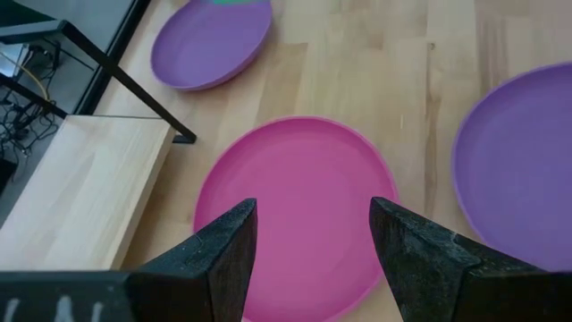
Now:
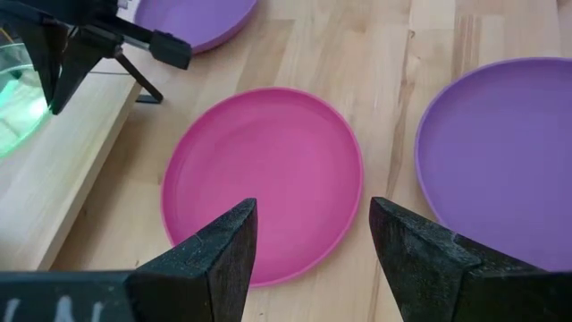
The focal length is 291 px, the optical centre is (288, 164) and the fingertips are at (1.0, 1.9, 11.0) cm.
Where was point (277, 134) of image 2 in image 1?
[302, 164]
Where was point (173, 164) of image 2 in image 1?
[202, 200]
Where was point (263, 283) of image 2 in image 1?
out of view
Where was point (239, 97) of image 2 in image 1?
[261, 129]
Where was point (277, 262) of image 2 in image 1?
[312, 303]
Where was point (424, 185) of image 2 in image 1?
[464, 205]
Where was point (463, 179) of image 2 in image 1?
[508, 197]
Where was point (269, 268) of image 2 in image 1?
[304, 310]
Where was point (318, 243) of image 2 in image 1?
[354, 281]
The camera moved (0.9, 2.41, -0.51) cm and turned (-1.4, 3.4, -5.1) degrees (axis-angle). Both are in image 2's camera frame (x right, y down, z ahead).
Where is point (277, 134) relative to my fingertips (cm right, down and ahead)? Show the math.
Same point in image 1: (302, 164)
Lens distortion: small
With the camera's turn undone = (302, 164) rotated by (1.4, -3.4, 5.1) degrees = (285, 157)
Disparity in y = 157 − 134 = 23 px
Pixels from centre = 157 − 164 = -7 px
Depth = (focal length × move down − pixels from centre × move ahead) ÷ disparity = (291 × 2.41 − (-7) × (-0.51)) ÷ 23 = (701.31 − 3.57) ÷ 23 = 697.74 ÷ 23 = 30.3 cm
Right of the camera = (x − centre x) × depth ÷ focal length = (277 − 288) × 30.3 ÷ 291 = -1.1 cm
Down from the camera = (y − centre y) × depth ÷ focal length = (134 − 164) × 30.3 ÷ 291 = -3.1 cm
Offset = (right, down, depth) − fingertips = (-1.1, -3.1, 30.3) − (1.0, 1.9, 11.0) = (-2.1, -5.0, 19.3) cm
Would closing now pinch that exact spot? no
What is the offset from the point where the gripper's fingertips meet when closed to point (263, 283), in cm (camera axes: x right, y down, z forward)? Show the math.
Same point in image 1: out of view, so can't triangulate
Depth by eye ≈ 22.3 cm
Right of the camera = (x − centre x) × depth ÷ focal length = (263 − 288) × 22.3 ÷ 291 = -1.9 cm
Down from the camera = (y − centre y) × depth ÷ focal length = (283 − 164) × 22.3 ÷ 291 = 9.1 cm
Offset = (right, down, depth) − fingertips = (-1.9, 9.1, 22.3) − (1.0, 1.9, 11.0) = (-2.9, 7.2, 11.3) cm
Would closing now pinch that exact spot? no
